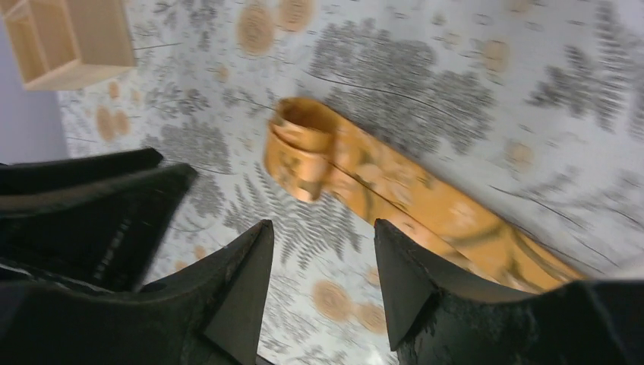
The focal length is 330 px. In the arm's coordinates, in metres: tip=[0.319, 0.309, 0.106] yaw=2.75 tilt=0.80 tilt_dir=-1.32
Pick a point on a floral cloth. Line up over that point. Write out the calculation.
Floral cloth: at (495, 85)
Spot straight below the gripper: (395, 182)
Gap right in the image ~ 0.055 m
Gap up in the image ~ 0.063 m
Image right, in the arm's axes = (cos(yaw), sin(yaw)) = (cos(2.75), sin(2.75)) = (-0.924, 0.382)
Image up, in the arm's axes = (-sin(yaw), cos(yaw)) = (-0.382, -0.924)
Move = gap right * image right + gap up * image up = 0.055 * (-0.924, 0.382) + 0.063 * (-0.382, -0.924) = (-0.075, -0.037) m
Goal = tip + move = (0.319, 0.309) + (-0.075, -0.037) = (0.244, 0.272) m
Distance to move = sqrt((-0.075)**2 + (-0.037)**2) = 0.084 m
Lined up already (within 0.02 m)? 0.084 >= 0.02, so no
